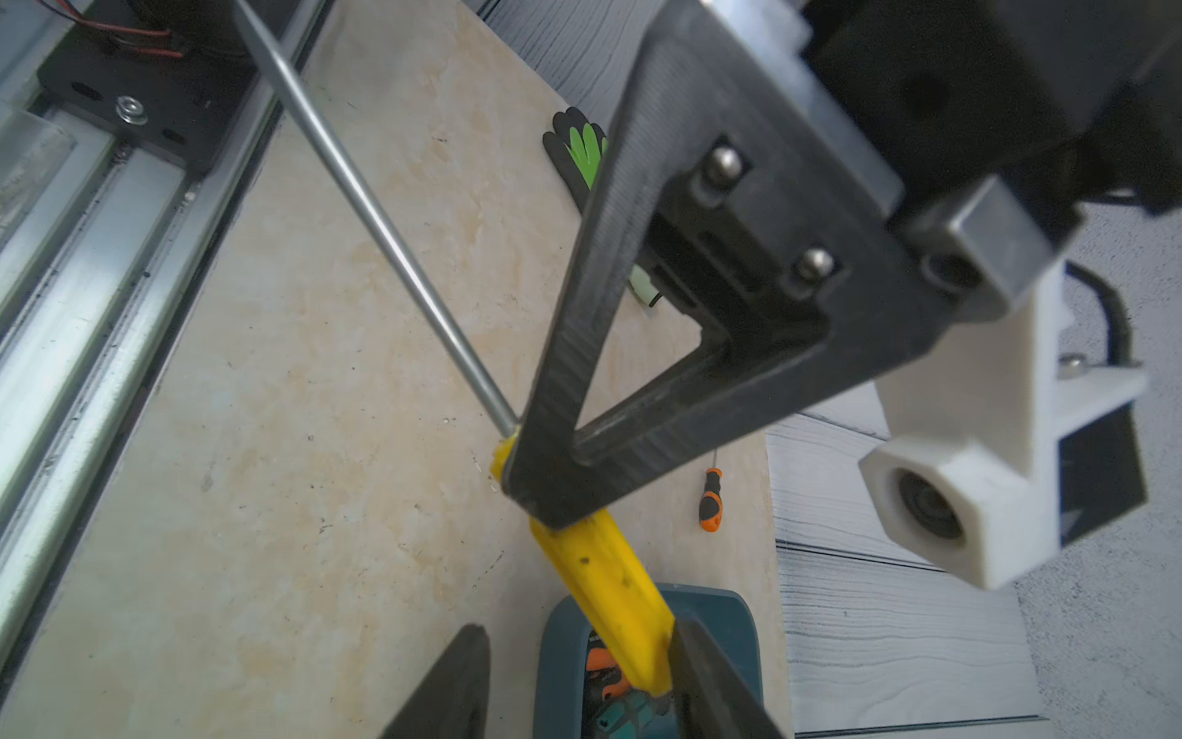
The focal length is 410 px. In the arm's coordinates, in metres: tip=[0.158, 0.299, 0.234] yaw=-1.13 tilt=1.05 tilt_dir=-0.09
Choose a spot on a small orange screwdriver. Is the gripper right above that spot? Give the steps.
Small orange screwdriver: at (708, 509)
Spot straight below the gripper: (585, 628)
Gap right in the image ≈ 0.375 m
Gap up in the image ≈ 0.076 m
Image right, in the arm's axes = (cos(yaw), sin(yaw)) = (cos(-1.13), sin(-1.13)) = (0.427, -0.904)
Image up, in the arm's axes = (-sin(yaw), cos(yaw)) = (0.904, 0.427)
Move = gap right × image right + gap up × image up = 0.375 × (0.427, -0.904) + 0.076 × (0.904, 0.427) = (0.229, -0.307) m
Goal = tip + move = (0.158, 0.299) + (0.229, -0.307) = (0.387, -0.008) m
Distance to move = √(0.229² + (-0.307)²) = 0.383 m
Lined up (within 0.02 m)? 0.383 ≥ 0.02, so no
